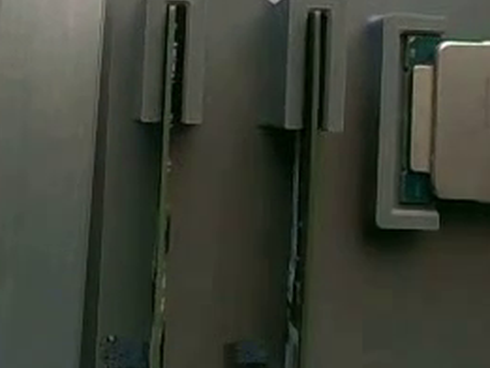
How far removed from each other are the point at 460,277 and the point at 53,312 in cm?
11.6

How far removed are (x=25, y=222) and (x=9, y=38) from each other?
0.053 meters

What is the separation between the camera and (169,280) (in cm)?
21.1

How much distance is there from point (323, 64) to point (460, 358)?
0.096 metres

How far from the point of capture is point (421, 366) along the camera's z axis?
224mm

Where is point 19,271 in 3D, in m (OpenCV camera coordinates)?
(-0.065, 0.025, 0.210)

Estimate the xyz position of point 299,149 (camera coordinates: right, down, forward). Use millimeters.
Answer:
(14, -10, 200)

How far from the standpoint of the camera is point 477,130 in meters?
0.206

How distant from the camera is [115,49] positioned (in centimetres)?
20.7

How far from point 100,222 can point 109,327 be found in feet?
0.097

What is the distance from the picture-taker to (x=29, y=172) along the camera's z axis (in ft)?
0.682

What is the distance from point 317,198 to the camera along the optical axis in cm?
21.4

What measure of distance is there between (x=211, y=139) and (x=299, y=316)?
5.2 cm

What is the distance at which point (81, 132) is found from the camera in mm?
209

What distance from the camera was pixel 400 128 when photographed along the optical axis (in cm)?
20.7

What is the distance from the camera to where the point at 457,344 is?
0.225 meters

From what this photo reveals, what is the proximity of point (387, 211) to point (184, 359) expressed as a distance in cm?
6.9

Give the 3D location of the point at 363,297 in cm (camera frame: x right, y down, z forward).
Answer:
(3.2, 3.1, 21.9)
